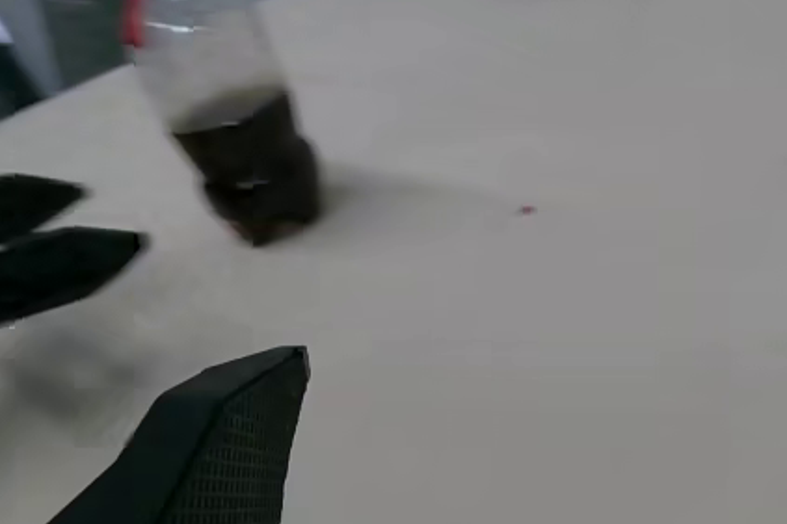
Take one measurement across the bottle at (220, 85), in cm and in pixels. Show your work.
Real size ≈ 5.8 cm
Edges: (158, 112), (276, 62)
Apparent size = √((276 - 158)² + (112 - 62)²) = 128 px
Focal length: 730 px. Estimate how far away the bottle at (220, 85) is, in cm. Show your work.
Distance from the camera = focal length · real size / apparent size = 730 · 5.8 / 128 = 33.1 cm
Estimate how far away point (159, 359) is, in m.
0.318
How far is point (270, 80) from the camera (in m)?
0.341
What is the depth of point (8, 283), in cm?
26.1
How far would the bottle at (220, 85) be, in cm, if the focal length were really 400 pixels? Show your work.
Distance from the camera = focal length · real size / apparent size = 400 · 5.8 / 128 = 18.1 cm
